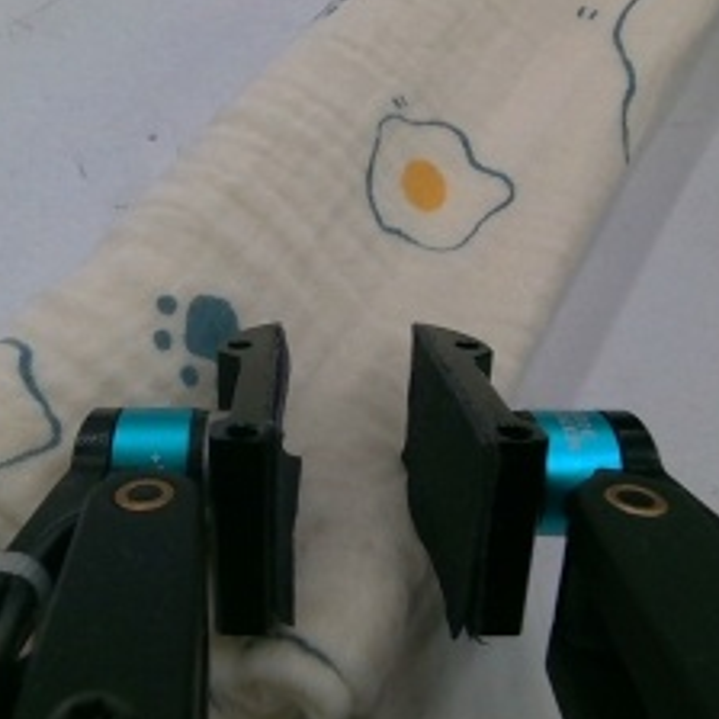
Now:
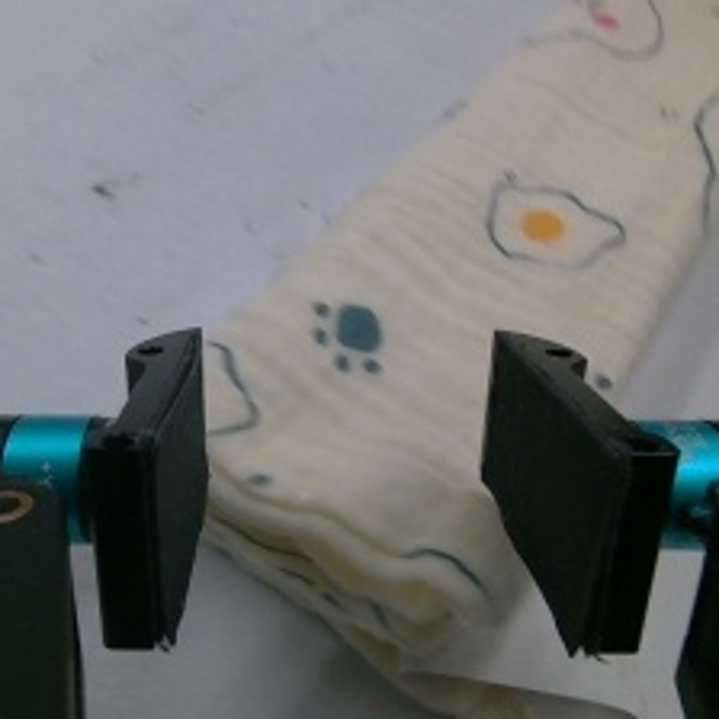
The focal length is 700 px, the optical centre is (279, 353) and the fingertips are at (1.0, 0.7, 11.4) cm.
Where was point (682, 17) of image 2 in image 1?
out of view
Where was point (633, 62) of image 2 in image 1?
out of view
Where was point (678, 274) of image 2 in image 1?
[590, 218]
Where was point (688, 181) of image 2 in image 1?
[601, 104]
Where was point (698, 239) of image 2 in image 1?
[616, 169]
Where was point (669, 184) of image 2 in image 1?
[576, 113]
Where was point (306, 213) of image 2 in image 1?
[154, 148]
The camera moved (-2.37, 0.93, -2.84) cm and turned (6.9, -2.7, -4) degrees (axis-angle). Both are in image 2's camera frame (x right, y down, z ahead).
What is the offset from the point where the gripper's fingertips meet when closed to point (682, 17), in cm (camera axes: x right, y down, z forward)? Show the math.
Same point in image 1: out of view, so can't triangulate
Depth by eye ≈ 22.1 cm
Right of the camera ≈ 12.9 cm
Down from the camera ≈ -10.7 cm
Offset = (right, down, depth) − fingertips = (12.9, -10.7, 22.1) − (1.0, 0.7, 11.4) = (11.9, -11.4, 10.7) cm
Is that point where the fingertips would close? no
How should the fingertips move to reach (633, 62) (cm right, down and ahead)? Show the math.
Same point in image 1: out of view, so can't triangulate
Depth by eye ≈ 20.5 cm
Right of the camera ≈ 10.5 cm
Down from the camera ≈ -8.6 cm
Offset = (right, down, depth) − fingertips = (10.5, -8.6, 20.5) − (1.0, 0.7, 11.4) = (9.5, -9.3, 9.1) cm
Is that point where the fingertips would close? no
